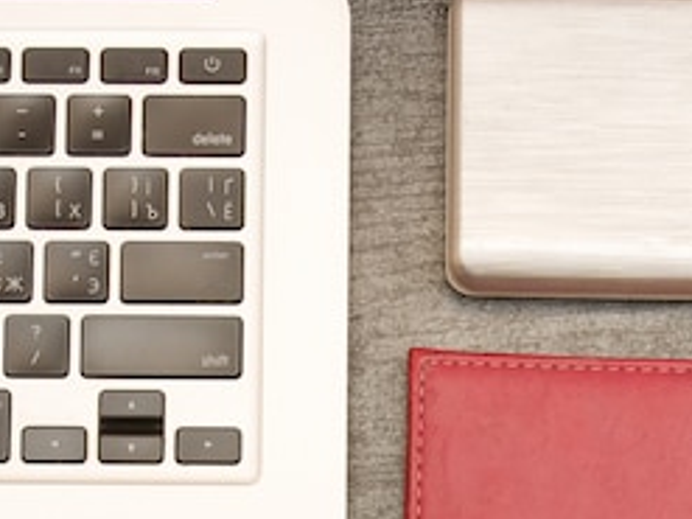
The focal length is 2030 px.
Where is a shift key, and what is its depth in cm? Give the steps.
Pixel: (161, 346)
Endpoints: (82, 346), (239, 346)
Apparent size = 239 - 82 = 157 px
Real size: about 3.8 cm
Distance from the camera = focal length * real size / apparent size = 2030 * 3.8 / 157 = 49.1 cm
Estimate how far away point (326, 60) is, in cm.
51.0
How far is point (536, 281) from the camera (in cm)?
51.0
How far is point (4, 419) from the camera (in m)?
0.495
